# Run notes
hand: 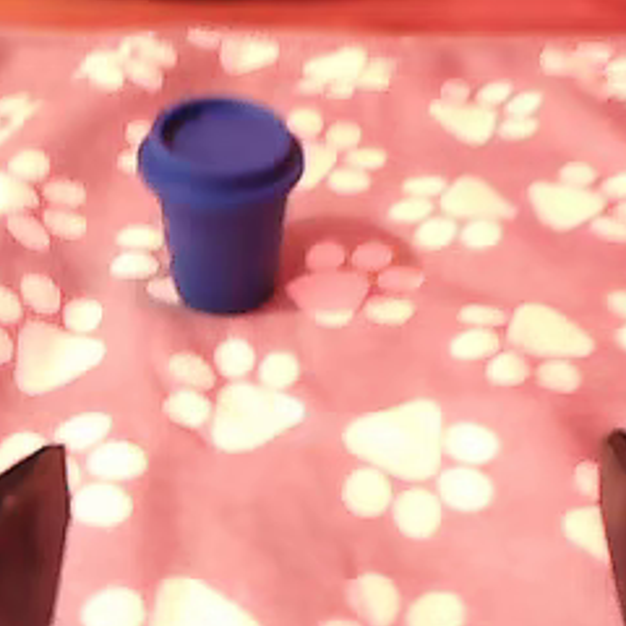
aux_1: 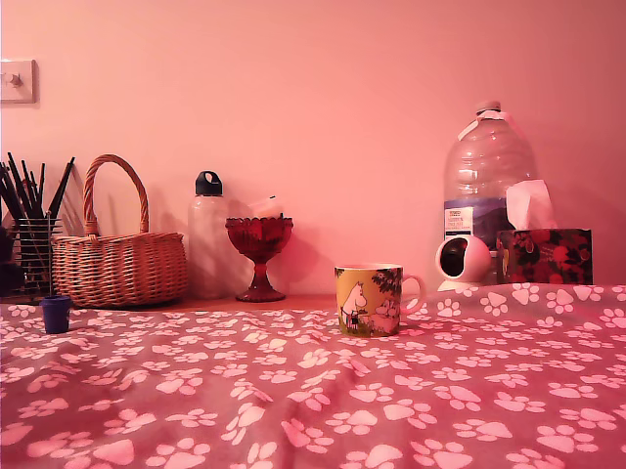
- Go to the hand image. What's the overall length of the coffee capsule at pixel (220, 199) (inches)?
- 1.9 inches
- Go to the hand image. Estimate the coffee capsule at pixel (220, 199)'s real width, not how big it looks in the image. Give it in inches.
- 1.2 inches
